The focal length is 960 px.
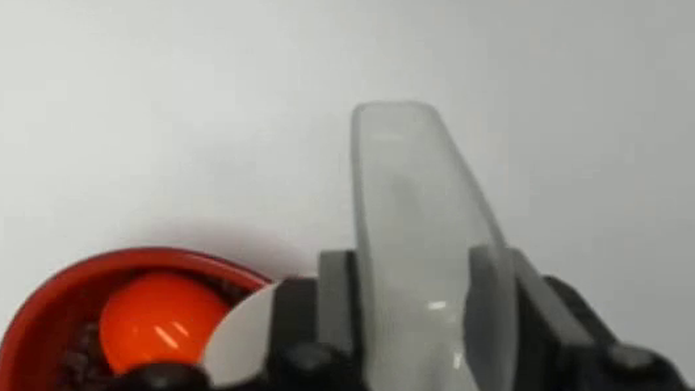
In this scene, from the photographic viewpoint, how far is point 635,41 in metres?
0.350

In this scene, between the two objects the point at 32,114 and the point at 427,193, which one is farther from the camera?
the point at 32,114

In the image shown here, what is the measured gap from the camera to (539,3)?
13.87 inches

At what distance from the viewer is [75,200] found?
41.9 centimetres

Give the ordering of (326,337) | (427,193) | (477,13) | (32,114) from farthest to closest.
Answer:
(32,114) > (477,13) > (427,193) > (326,337)

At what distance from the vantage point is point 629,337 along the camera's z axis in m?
0.386

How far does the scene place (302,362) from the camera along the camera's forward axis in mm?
127

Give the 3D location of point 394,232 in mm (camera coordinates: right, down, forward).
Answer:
(8, 7, 169)

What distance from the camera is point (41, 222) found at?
426 millimetres

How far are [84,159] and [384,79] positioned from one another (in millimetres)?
137

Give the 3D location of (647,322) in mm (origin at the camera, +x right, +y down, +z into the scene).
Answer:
(113, 49, 383)

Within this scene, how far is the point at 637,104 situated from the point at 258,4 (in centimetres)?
14.4

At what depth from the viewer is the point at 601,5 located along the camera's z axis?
0.349 m

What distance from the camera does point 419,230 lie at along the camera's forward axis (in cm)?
17.0

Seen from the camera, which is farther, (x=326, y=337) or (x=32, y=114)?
(x=32, y=114)

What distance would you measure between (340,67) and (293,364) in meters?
0.258

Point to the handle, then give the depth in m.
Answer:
(426, 259), 0.162 m

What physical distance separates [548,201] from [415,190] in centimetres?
20.1
